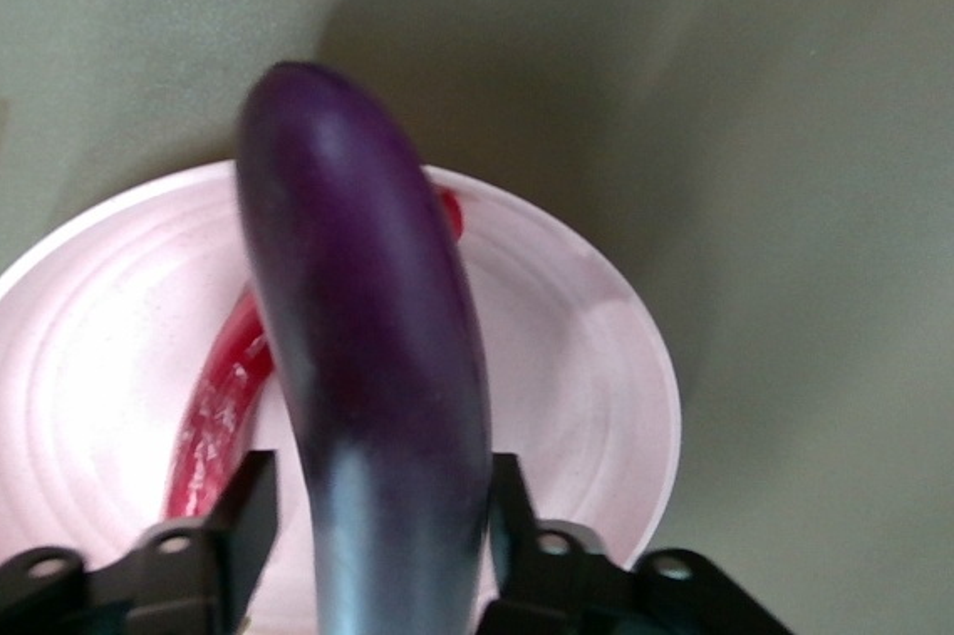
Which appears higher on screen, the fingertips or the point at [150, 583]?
the fingertips

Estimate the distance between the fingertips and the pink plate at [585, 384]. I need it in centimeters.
about 6.5 cm

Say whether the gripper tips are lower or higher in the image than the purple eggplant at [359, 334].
lower

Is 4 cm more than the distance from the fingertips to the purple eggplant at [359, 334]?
no

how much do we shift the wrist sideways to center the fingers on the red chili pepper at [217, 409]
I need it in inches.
left by 1.6 in

